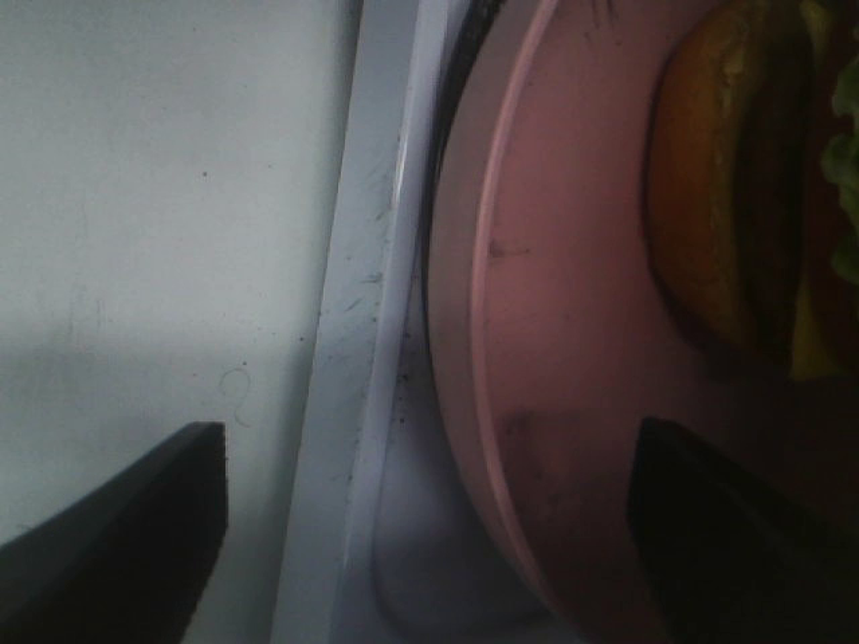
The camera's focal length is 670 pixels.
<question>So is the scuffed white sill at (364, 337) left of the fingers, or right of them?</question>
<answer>left</answer>
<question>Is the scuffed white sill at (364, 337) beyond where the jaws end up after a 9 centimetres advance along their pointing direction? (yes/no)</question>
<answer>no</answer>
